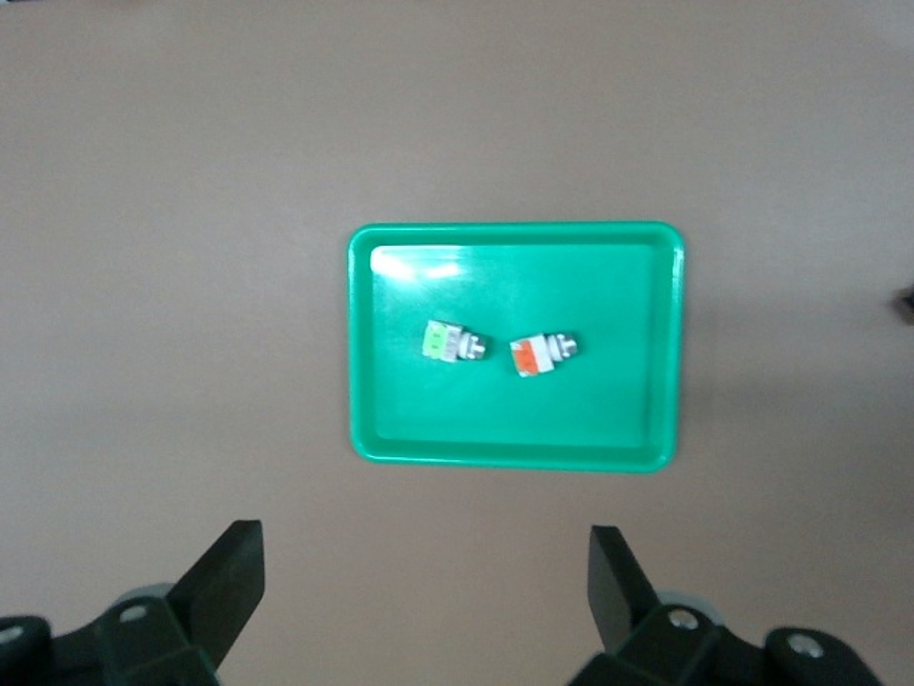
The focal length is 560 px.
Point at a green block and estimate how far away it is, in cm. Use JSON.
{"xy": [449, 343], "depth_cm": 57.0}
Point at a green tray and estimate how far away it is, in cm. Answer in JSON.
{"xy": [514, 429], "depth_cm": 60.3}
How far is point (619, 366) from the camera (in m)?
0.58
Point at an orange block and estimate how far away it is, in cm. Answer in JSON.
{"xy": [537, 355], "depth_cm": 56.0}
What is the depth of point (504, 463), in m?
0.58
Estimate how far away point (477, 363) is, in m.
0.60
